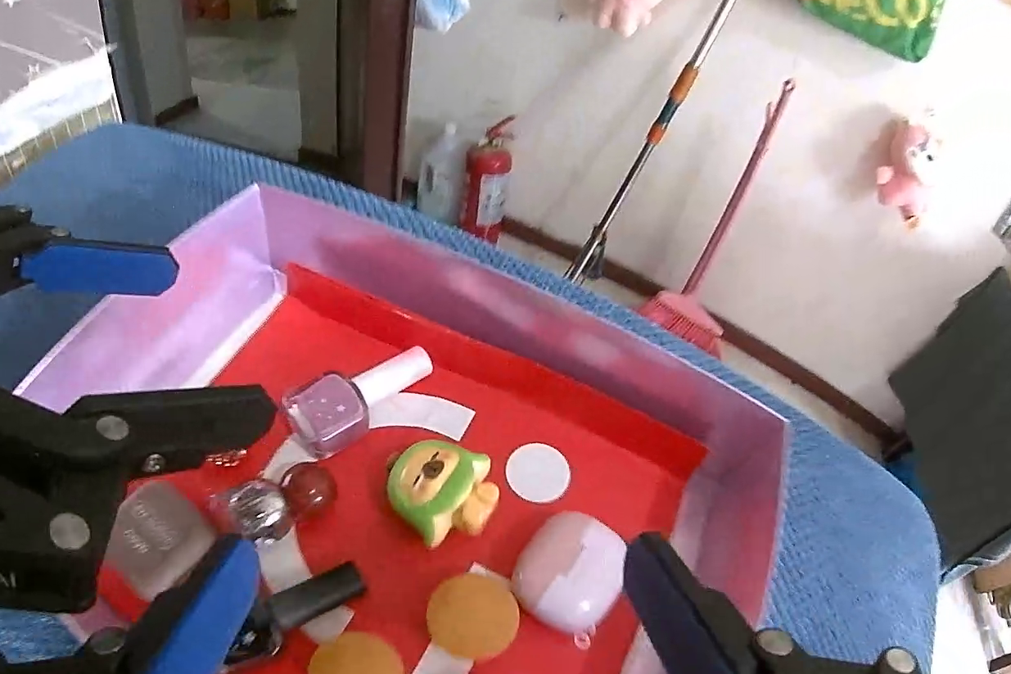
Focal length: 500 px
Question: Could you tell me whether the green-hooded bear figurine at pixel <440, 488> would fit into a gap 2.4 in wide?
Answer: Yes.

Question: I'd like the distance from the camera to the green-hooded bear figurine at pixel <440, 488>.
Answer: The depth is 205 mm.

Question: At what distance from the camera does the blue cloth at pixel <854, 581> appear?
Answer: Somewhere near 222 mm.

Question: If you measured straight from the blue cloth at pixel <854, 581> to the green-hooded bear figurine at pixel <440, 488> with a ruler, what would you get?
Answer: roughly 275 mm

